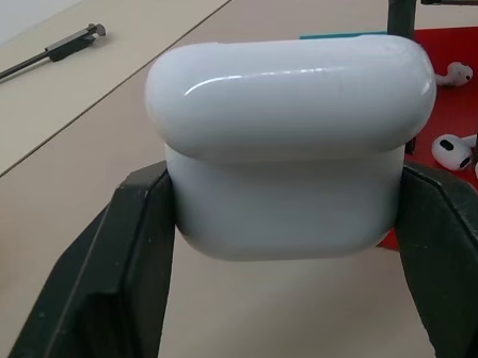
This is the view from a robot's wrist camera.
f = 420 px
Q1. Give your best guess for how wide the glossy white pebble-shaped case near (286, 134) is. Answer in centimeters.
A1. 4.6 centimeters

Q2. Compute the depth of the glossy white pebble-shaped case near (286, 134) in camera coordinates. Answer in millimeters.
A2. 71 millimeters

